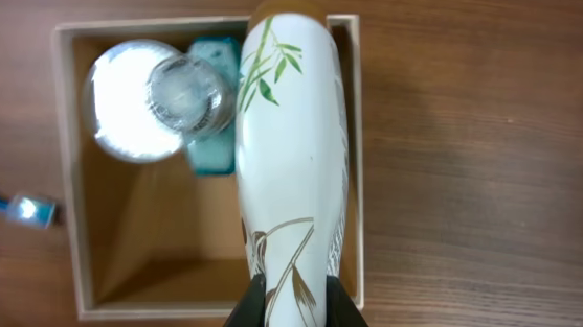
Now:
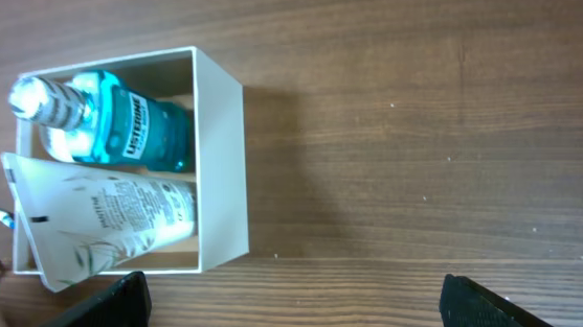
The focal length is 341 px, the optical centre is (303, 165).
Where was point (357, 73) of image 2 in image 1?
[479, 76]
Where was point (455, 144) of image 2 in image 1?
[565, 173]
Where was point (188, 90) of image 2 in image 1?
hidden
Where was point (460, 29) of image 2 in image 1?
out of view
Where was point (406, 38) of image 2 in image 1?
[539, 46]
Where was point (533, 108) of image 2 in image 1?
out of view
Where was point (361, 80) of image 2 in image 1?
[482, 86]
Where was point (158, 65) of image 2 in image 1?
hidden
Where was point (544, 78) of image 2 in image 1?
out of view
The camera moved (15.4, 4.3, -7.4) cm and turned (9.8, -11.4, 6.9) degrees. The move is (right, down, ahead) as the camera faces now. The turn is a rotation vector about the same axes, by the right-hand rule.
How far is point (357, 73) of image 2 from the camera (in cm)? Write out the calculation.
Match in image 1: (479, 76)
Lens distortion: small
Without the rotation = (479, 76) rotated by (-9.8, 11.4, -6.9) degrees = (557, 102)
Shift in x = 557 - 357 = 200 px
Pixels from centre = 557 - 303 = 254 px
Depth = (focal length * move right - pixels from centre * move ahead) / shift = (341 * 15.4 - 254 * (-7.4)) / 200 = (5251.4 - (-1879.6)) / 200 = 7131 / 200 = 35.7 cm
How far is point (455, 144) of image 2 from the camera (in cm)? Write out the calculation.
Match in image 1: (565, 173)
Lens distortion: small
Without the rotation = (565, 173) rotated by (-9.8, 11.4, -6.9) degrees = (701, 196)
Shift in x = 701 - 455 = 246 px
Pixels from centre = 701 - 303 = 398 px
Depth = (focal length * move right - pixels from centre * move ahead) / shift = (341 * 15.4 - 398 * (-7.4)) / 246 = (5251.4 - (-2945.2)) / 246 = 8196.6 / 246 = 33.3 cm
